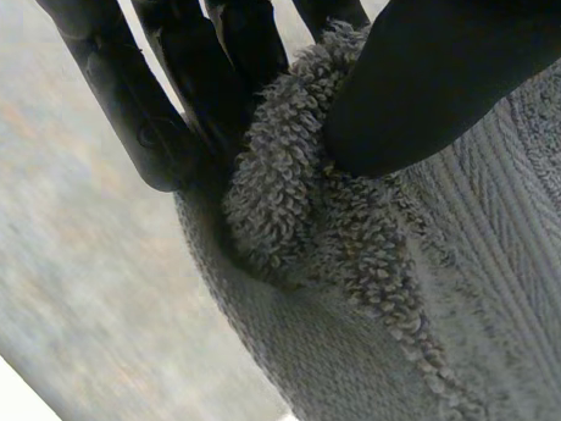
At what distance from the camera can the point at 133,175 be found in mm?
695

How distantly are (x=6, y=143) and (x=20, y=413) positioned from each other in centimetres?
35.8

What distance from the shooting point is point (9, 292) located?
0.68m

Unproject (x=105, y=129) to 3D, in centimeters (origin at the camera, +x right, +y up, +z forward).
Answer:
(-25.0, 11.6, 68.6)

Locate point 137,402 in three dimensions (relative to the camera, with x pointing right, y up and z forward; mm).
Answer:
(-207, -277, 714)

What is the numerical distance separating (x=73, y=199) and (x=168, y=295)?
19.3 cm

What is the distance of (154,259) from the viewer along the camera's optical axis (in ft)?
2.31

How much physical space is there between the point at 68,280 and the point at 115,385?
16.5 cm

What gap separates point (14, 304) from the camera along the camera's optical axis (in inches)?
26.93

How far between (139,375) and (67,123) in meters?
0.38

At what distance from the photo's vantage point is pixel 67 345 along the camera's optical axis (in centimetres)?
69.7

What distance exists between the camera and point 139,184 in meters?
0.70

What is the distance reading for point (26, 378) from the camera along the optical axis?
2.253 ft

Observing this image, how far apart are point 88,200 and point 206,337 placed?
10.30 inches

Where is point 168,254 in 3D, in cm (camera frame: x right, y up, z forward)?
(-16.2, -6.3, 70.7)

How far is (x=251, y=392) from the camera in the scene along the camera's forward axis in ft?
2.41

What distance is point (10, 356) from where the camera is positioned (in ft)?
2.24

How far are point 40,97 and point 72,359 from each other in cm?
37.3
